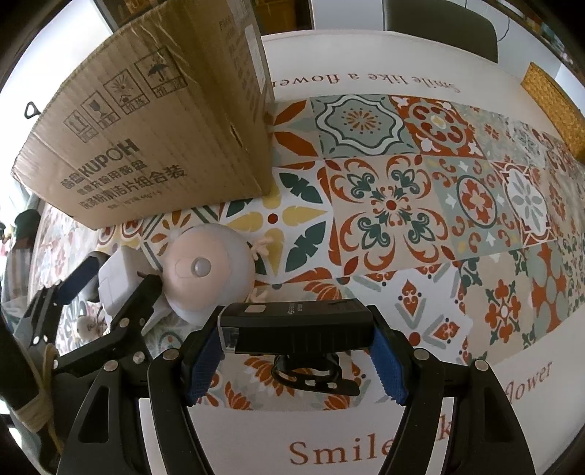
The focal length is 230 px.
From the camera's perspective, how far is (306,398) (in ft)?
0.42

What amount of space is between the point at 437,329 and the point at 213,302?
151 millimetres

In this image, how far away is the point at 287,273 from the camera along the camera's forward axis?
0.16m

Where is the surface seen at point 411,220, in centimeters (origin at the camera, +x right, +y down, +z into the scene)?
(8.8, -2.4, 15.5)

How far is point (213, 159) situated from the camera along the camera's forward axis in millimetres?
120

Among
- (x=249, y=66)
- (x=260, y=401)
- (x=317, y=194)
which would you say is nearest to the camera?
(x=249, y=66)

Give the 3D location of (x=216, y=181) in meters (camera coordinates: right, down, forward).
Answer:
(-0.054, -0.048, 0.142)

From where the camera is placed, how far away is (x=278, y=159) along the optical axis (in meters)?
0.19

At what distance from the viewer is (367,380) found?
5.01 inches

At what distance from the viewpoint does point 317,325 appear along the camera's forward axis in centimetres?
9.3

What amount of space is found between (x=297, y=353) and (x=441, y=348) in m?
0.11

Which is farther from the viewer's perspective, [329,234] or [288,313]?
[329,234]

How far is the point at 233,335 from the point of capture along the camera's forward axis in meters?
0.09

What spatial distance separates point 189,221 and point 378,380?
0.20 metres

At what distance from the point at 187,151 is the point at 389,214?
0.14 meters

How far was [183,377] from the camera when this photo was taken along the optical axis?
2.45 inches

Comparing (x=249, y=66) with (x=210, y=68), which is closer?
(x=210, y=68)

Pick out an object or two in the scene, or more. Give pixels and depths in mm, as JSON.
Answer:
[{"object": "black bike light", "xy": [296, 323], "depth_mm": 94}, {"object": "patterned tablecloth", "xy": [402, 219], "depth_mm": 156}, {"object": "lamp", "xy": [208, 270], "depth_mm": 129}]
